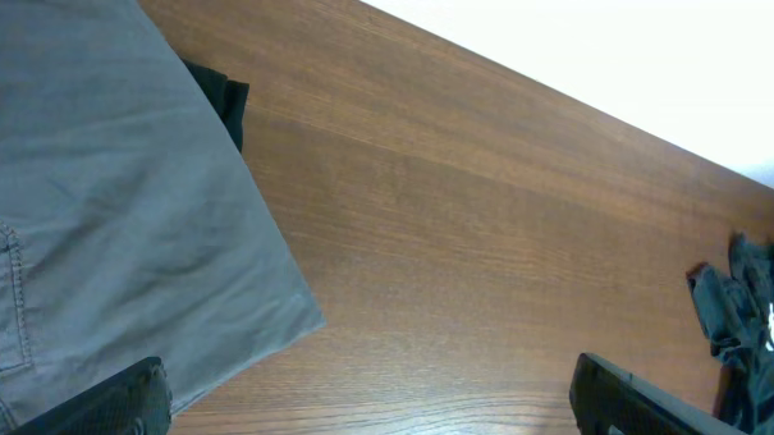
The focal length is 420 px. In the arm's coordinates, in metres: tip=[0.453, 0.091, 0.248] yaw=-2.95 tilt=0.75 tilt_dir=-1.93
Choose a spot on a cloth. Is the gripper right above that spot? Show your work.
Cloth: pixel (129, 264)
Where the gripper would land: (243, 328)
Error right in the picture ≈ -0.062 m
Error up in the picture ≈ 0.036 m
Picture right, in the arm's axes = (cos(yaw), sin(yaw)) = (cos(-2.95), sin(-2.95)) = (-0.982, -0.190)
Picture up, in the arm's axes = (-sin(yaw), cos(yaw)) = (0.190, -0.982)
Move = error right * picture right + error up * picture up = -0.062 * (-0.982, -0.190) + 0.036 * (0.190, -0.982) = (0.068, -0.024) m
Target = tip + move = (0.453, 0.091) + (0.068, -0.024) = (0.521, 0.067) m
Distance to move = sqrt(0.068^2 + (-0.024)^2) = 0.072 m
Lined up (within 0.02 m)? 0.072 >= 0.02, so no
